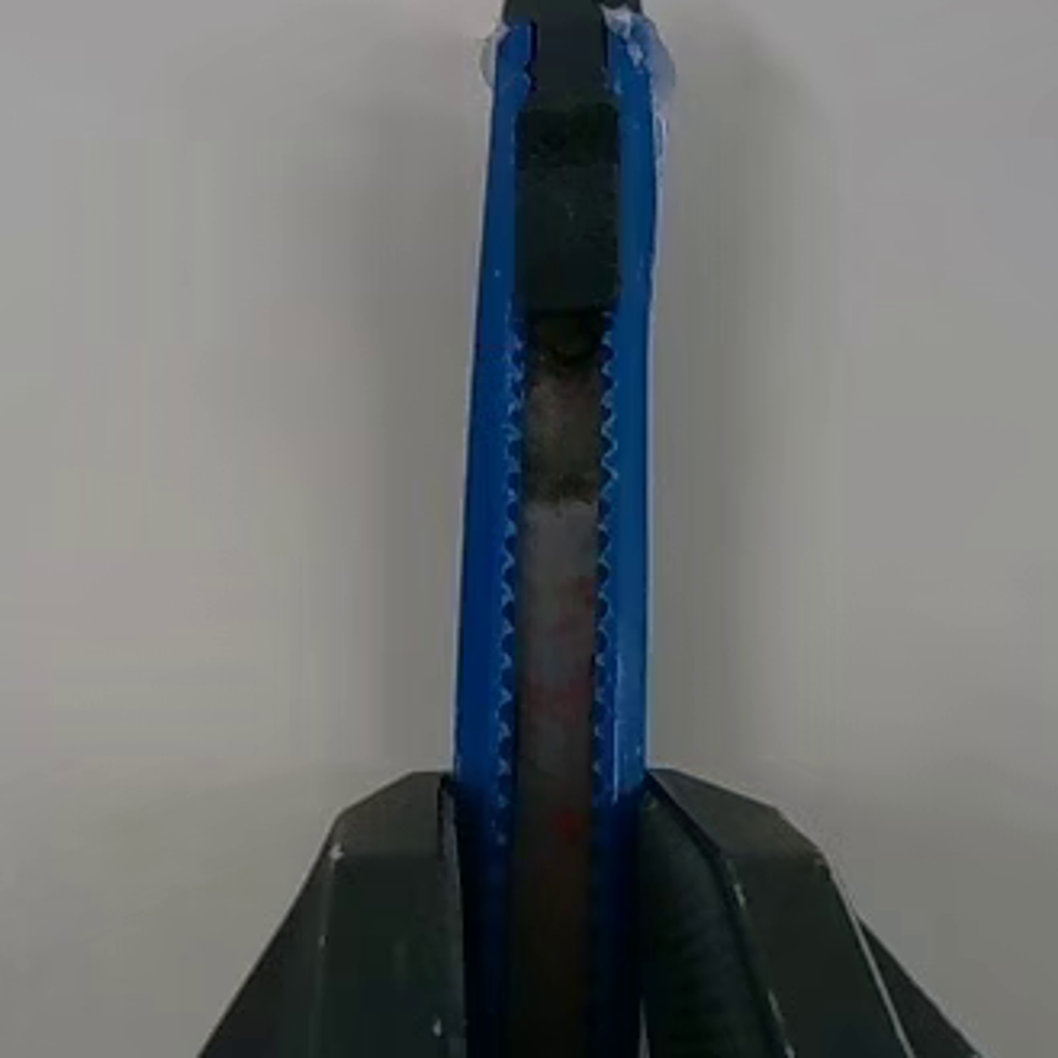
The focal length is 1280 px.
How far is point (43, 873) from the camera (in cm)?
10.6
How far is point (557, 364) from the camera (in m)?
0.100
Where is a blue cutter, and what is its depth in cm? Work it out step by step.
Location: (554, 574)
Opposite edges: (458, 654), (644, 659)
Apparent span = sqrt((644 - 458)^2 + (659 - 654)^2) = 186 px
Actual span ≈ 1.4 cm
Depth = focal length * actual span / apparent span = 1280 * 1.4 / 186 = 9.6 cm
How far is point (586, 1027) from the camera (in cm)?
8.9
